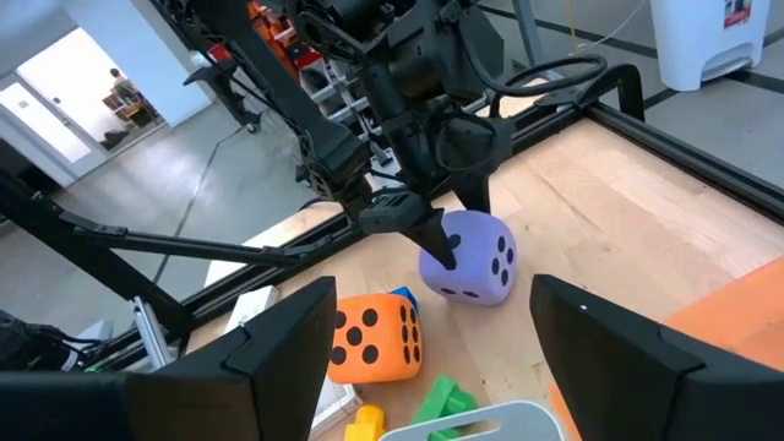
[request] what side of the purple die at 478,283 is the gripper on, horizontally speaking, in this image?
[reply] left
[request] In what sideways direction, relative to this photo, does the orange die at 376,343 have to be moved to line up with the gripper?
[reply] right
